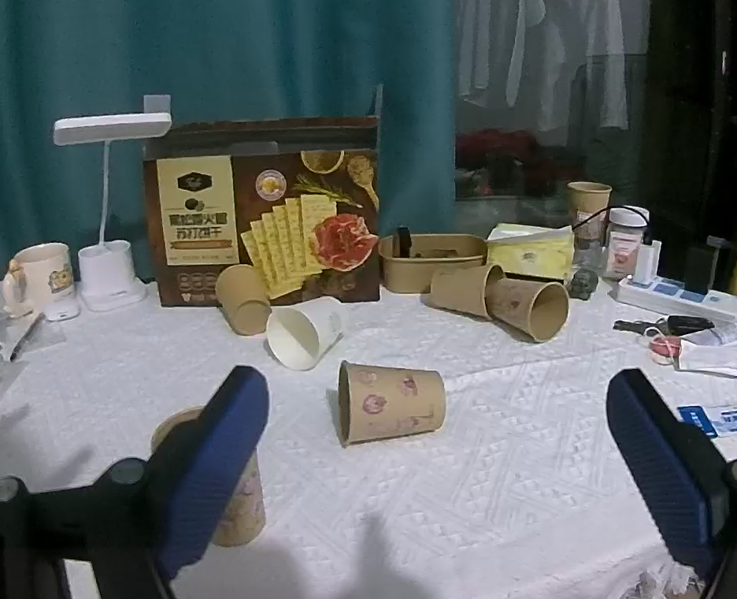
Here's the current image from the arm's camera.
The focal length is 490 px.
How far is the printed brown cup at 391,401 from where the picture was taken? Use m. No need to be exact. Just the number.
0.39
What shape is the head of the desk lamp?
A long, flat bar
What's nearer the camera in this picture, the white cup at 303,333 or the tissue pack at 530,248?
white cup
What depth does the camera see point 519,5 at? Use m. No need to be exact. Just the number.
1.03
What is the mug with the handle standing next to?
The mug is standing next to the white desk lamp.
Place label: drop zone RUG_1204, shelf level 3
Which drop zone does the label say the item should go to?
The label says the item should go to drop zone RUG_1204.
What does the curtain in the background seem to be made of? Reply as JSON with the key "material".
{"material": "fabric"}
